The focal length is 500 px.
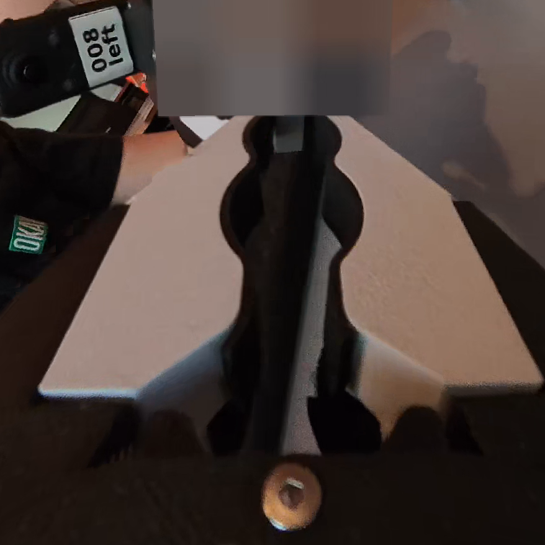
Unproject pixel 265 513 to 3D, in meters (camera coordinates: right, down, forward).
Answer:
(0.000, 0.022, 0.057)

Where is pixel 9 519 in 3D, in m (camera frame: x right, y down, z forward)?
(-0.025, 0.022, 0.058)

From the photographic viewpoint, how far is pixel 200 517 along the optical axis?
57 millimetres

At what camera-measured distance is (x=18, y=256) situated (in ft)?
1.352

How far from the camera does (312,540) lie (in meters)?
0.055

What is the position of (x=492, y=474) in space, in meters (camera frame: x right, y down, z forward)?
(0.023, 0.020, 0.058)

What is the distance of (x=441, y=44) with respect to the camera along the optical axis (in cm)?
29.6

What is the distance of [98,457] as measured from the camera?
66 millimetres

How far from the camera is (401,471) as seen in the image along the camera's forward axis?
58 mm

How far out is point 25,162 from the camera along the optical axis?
1.488ft

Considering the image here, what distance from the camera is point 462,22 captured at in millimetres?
286

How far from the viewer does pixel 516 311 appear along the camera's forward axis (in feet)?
0.248
